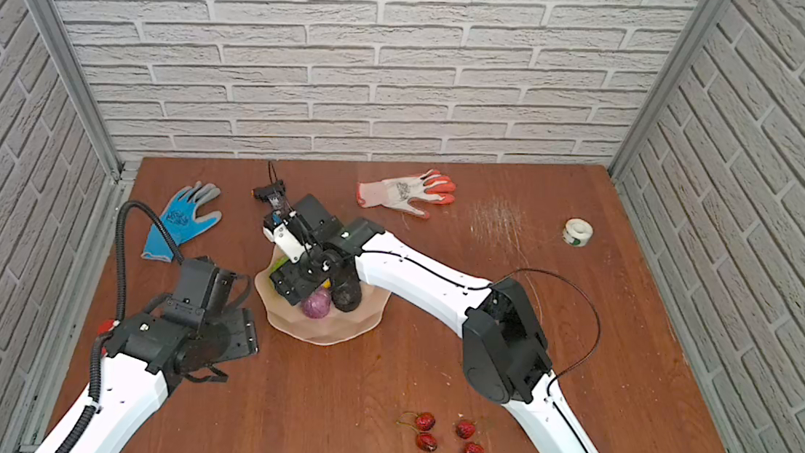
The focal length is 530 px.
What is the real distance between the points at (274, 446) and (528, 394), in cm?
43.3
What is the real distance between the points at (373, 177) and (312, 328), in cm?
43.1
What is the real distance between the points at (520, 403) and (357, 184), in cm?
68.5
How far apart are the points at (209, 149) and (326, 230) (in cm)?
58.2
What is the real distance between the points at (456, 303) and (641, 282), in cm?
63.9
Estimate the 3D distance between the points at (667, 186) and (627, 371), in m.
0.42
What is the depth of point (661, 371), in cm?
93.9
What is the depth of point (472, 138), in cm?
123.1
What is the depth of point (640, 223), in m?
1.21
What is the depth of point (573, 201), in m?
1.20
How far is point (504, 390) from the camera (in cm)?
60.0
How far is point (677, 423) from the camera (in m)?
0.88
